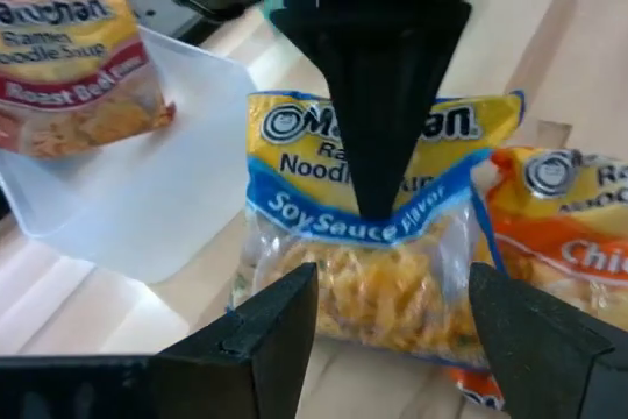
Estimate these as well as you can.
- I need the gripper to get closer to the red Roast Beef packet at (65, 70). In the image, should it go down or up?
= up
- Which lies at a smaller distance from the gripper's fingertips, the orange Chicken packet at (614, 233) or the Soy Sauce packet at (369, 279)?
= Soy Sauce packet
- Which lateral side of the red Roast Beef packet at (65, 70), as seen in the photo, are the fingertips on?
= right
- For the red Roast Beef packet at (65, 70) to reach the Soy Sauce packet at (369, 279), which depth direction relative to the camera is needed: farther or closer?
= closer
